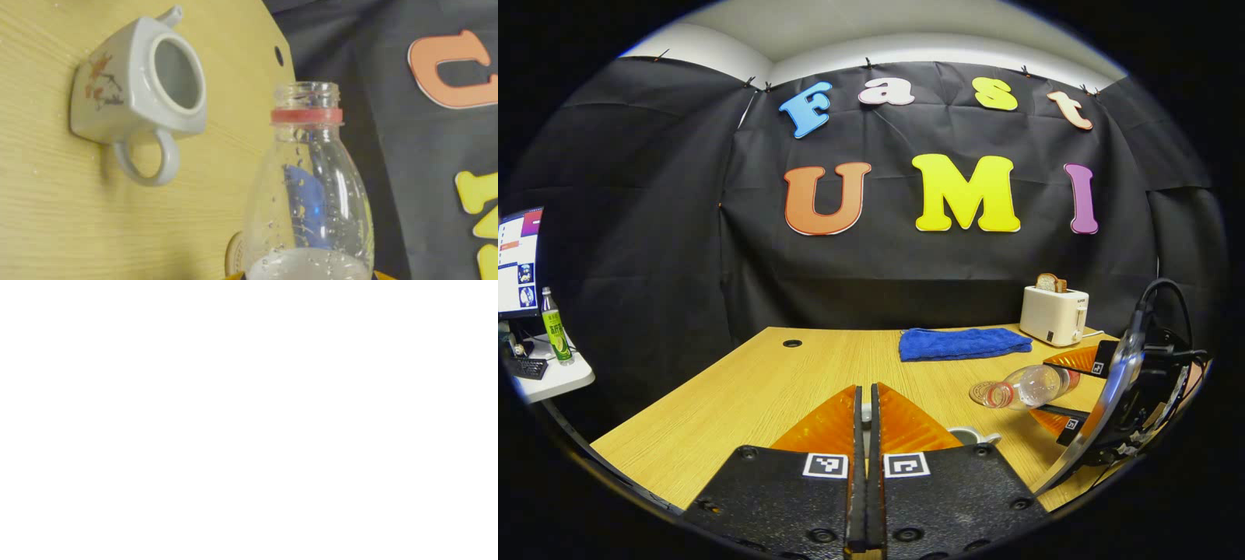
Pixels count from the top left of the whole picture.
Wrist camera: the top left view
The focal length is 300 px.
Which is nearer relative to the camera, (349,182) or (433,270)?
(349,182)

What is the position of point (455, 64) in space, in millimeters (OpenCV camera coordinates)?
(519, -245, 626)

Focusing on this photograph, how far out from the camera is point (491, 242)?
0.48 m

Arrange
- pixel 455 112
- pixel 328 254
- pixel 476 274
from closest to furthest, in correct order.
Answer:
pixel 328 254, pixel 476 274, pixel 455 112

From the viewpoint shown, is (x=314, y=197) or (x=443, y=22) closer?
(x=314, y=197)

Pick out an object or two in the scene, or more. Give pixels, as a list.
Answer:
- teapot [131,87]
- water bottle [309,215]

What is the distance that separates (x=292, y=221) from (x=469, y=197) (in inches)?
26.84

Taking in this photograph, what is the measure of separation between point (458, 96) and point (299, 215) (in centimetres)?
74.6

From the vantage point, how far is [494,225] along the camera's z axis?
0.49 m

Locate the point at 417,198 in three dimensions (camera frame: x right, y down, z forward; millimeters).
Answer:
(395, 152, 613)

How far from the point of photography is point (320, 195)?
0.10m

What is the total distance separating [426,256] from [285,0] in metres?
0.87

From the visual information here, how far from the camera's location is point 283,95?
0.11 m

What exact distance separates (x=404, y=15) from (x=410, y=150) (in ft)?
1.41

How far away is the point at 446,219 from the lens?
0.56m

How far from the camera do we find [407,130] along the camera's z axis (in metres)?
0.66

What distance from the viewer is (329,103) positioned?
0.11 metres

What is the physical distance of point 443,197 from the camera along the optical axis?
1.926 ft
